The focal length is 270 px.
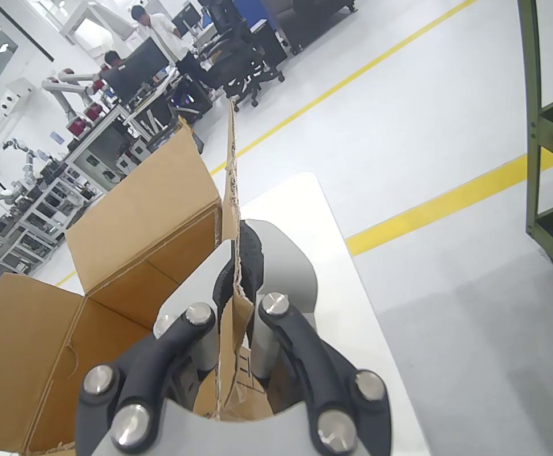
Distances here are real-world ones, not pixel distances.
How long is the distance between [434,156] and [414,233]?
0.414 m

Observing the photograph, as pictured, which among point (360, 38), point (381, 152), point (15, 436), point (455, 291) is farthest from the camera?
point (360, 38)

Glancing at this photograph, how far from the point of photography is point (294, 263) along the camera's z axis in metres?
0.105

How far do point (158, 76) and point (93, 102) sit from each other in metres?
0.882

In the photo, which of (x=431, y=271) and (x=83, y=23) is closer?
(x=431, y=271)

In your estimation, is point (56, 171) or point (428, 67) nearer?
point (428, 67)

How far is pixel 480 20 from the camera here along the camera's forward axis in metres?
1.685

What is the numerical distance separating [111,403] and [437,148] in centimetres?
146.4

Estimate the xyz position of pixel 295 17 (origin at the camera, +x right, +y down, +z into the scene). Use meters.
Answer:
(0.176, -2.030, 2.708)

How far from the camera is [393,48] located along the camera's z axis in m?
2.009

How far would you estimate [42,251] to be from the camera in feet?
12.559

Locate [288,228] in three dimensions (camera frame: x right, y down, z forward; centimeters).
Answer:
(1.6, 0.4, 49.4)

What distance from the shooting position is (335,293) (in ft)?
1.171

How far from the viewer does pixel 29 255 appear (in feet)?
12.055

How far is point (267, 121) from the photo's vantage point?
242.0 cm

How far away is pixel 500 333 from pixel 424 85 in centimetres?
136.3

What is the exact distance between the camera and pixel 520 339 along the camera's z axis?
70.1 centimetres

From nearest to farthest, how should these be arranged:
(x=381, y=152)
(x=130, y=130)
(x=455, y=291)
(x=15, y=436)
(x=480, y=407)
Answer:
(x=15, y=436), (x=480, y=407), (x=455, y=291), (x=381, y=152), (x=130, y=130)

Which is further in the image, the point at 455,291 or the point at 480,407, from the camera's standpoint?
the point at 455,291

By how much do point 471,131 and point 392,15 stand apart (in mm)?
1729

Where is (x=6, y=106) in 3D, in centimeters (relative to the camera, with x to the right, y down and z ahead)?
(-468.4, -214.9, 408.5)

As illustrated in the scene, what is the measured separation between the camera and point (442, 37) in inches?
70.13

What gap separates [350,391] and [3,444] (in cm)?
45.1
